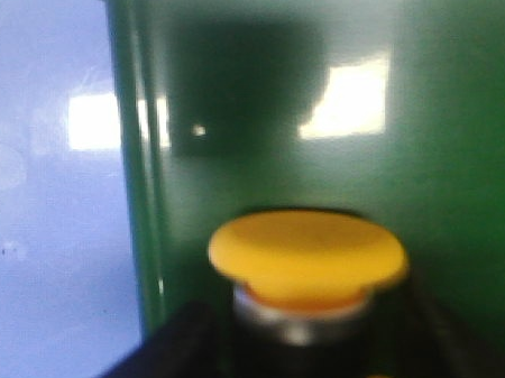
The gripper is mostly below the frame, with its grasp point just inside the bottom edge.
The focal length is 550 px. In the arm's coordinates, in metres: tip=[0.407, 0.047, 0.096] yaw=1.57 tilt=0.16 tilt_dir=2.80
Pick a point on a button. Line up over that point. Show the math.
Button: at (306, 257)
Going straight down, the gripper lands at: (305, 367)
Gap right in the picture ≈ -0.002 m
Gap up in the picture ≈ 0.027 m
Picture right, in the arm's axes = (cos(yaw), sin(yaw)) = (cos(1.57), sin(1.57)) = (0.001, 1.000)
Picture up, in the arm's axes = (-sin(yaw), cos(yaw)) = (-1.000, 0.001)
Move = gap right × picture right + gap up × picture up = -0.002 × (0.001, 1.000) + 0.027 × (-1.000, 0.001) = (-0.027, -0.002) m
New position = tip + move = (0.407, 0.047) + (-0.027, -0.002) = (0.380, 0.045) m
Length of the move = √((-0.027)² + (-0.002)²) = 0.027 m
Lined up already (within 0.02 m)? 0.027 ≥ 0.02, so no
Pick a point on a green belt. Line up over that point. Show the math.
Green belt: at (486, 186)
Going straight down, the gripper lands at: (305, 367)
Gap right in the picture ≈ 0.038 m
Gap up in the picture ≈ 0.038 m
Picture right, in the arm's axes = (cos(yaw), sin(yaw)) = (cos(1.57), sin(1.57)) = (0.001, 1.000)
Picture up, in the arm's axes = (-sin(yaw), cos(yaw)) = (-1.000, 0.001)
Move = gap right × picture right + gap up × picture up = 0.038 × (0.001, 1.000) + 0.038 × (-1.000, 0.001) = (-0.038, 0.038) m
New position = tip + move = (0.407, 0.047) + (-0.038, 0.038) = (0.369, 0.085) m
Length of the move = √((-0.038)² + 0.038²) = 0.054 m
Lined up already (within 0.02 m)? 0.054 ≥ 0.02, so no
